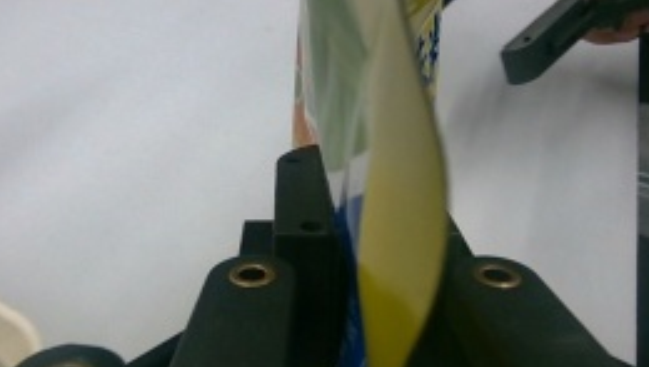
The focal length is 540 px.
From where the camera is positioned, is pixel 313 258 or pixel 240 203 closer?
pixel 313 258

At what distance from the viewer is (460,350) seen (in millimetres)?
72

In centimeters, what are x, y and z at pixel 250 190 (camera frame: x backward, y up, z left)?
(-27.8, -0.4, 3.8)

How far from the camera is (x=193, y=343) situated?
0.06 meters

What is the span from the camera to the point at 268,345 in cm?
6.3

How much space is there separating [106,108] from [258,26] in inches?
5.39

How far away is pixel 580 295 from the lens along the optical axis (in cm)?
24.0

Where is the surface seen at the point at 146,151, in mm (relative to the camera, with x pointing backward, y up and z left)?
(-299, 18, 99)

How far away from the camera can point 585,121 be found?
341 mm

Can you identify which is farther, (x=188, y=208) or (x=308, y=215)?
(x=188, y=208)

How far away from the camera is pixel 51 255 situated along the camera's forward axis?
0.24 meters

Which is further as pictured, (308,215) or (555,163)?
(555,163)

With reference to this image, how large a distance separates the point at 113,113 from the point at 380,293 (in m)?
0.29

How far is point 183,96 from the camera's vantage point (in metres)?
0.34

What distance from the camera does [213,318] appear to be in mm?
68

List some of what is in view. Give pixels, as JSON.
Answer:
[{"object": "yellow film", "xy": [398, 205]}]

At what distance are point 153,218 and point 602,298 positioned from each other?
0.21m

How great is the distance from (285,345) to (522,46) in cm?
21.1
